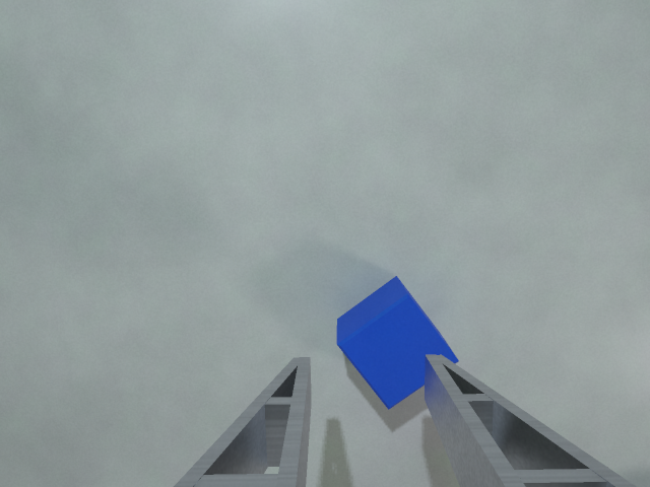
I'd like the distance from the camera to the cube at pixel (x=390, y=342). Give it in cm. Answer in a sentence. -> The cube at pixel (x=390, y=342) lies at roughly 15 cm from the camera.
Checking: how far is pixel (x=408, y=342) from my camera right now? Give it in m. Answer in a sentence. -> From where the picture was taken, pixel (x=408, y=342) is about 0.15 m away.
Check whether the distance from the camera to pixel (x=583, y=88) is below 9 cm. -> no
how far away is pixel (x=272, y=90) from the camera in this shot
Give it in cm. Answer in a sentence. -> Measured from the camera, pixel (x=272, y=90) is 17 cm away.
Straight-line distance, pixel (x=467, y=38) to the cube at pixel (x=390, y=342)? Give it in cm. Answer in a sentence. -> The real-world distance between pixel (x=467, y=38) and the cube at pixel (x=390, y=342) is approximately 11 cm.
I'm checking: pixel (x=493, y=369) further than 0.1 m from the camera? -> yes
